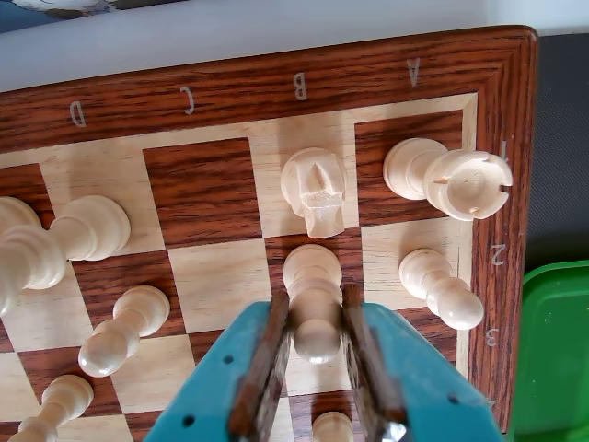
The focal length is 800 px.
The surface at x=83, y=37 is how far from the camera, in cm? 15.6
